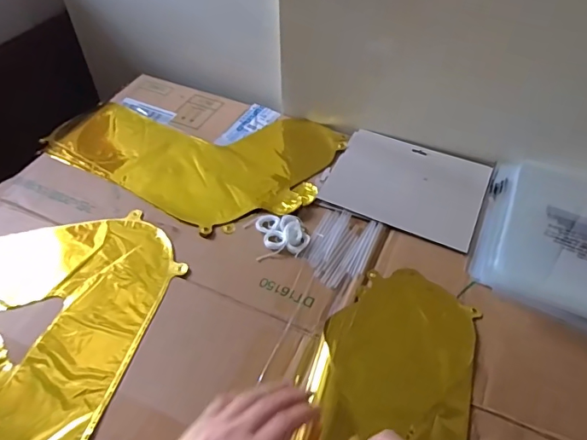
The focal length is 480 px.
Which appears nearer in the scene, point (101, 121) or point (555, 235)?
point (555, 235)

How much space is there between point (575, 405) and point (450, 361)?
4.68 inches

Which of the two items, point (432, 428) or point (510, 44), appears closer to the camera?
point (432, 428)

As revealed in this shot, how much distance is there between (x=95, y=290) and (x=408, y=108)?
18.98 inches

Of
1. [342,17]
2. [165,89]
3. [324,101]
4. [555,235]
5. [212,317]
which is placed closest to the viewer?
[212,317]

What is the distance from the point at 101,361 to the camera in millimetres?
473

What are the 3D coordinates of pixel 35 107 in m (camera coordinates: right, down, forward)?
(-0.611, -0.266, 1.135)

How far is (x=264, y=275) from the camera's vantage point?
537mm

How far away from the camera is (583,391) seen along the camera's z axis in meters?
0.457

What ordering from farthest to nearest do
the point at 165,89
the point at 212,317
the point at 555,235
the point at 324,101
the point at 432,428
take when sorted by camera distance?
1. the point at 165,89
2. the point at 324,101
3. the point at 555,235
4. the point at 212,317
5. the point at 432,428

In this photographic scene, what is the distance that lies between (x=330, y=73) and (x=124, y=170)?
31.8cm

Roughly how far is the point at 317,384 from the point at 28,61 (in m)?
1.010

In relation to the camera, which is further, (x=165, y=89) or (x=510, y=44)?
(x=165, y=89)

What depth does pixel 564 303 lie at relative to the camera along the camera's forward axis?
515 mm

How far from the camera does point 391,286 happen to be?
1.734 feet

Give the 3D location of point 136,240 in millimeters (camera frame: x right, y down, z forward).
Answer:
(-186, 24, 568)

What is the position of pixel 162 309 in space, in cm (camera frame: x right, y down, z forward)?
(-14.0, 9.6, 51.2)

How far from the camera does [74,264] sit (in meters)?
0.550

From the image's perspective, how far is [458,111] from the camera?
685mm

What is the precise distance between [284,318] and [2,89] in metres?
0.915

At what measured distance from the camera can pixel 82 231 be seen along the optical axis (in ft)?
1.906

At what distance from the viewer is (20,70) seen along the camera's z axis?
1059 millimetres

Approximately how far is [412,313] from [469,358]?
0.231 feet
